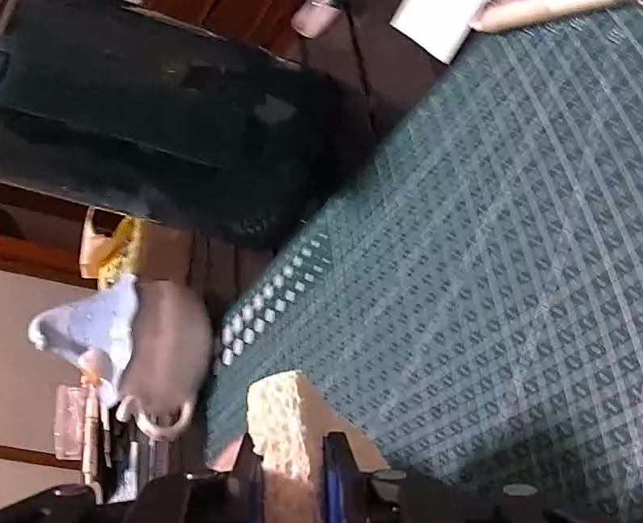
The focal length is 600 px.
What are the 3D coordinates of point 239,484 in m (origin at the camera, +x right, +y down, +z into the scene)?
(-0.013, 0.037, 0.093)

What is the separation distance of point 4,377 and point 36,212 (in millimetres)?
1396

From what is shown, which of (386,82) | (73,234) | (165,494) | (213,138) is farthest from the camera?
(73,234)

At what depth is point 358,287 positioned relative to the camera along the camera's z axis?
31.5 centimetres

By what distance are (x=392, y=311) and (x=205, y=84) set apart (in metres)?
0.15

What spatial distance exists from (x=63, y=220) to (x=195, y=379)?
8.998 feet

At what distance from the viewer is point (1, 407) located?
63.79 inches

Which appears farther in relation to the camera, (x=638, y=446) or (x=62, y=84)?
(x=62, y=84)

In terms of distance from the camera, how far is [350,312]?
1.035 feet

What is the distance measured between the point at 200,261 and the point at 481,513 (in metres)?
0.50

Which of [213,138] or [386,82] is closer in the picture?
[213,138]

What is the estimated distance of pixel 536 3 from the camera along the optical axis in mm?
223

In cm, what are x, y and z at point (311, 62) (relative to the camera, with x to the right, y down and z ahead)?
(-0.7, -15.6, 45.0)

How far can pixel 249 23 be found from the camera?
6.405 feet

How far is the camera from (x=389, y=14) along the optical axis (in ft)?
1.19

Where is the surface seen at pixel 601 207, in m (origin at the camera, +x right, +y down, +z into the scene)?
(0.097, -0.020, 0.191)

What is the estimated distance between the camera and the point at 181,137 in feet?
0.97

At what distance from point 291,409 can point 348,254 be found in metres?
0.21

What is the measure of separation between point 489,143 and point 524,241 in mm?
53

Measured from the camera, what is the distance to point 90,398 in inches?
20.99

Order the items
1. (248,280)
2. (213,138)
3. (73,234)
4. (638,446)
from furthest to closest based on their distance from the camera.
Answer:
(73,234) → (248,280) → (213,138) → (638,446)

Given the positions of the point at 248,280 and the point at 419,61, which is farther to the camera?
the point at 248,280

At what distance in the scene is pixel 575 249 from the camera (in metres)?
0.20
